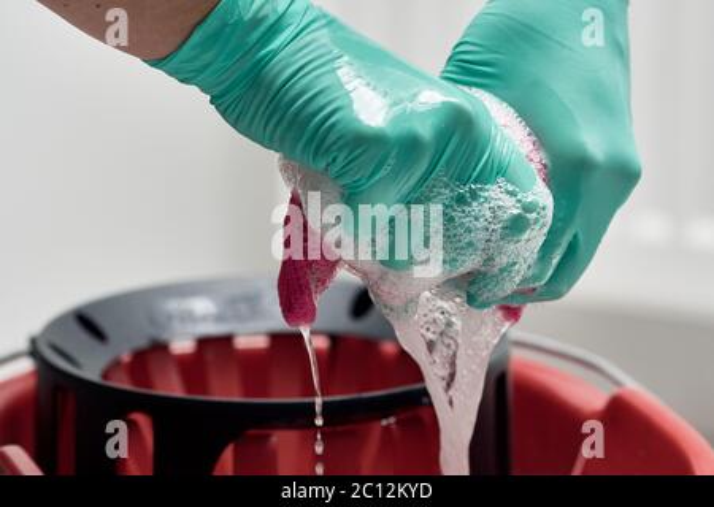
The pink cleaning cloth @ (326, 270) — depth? 879 mm
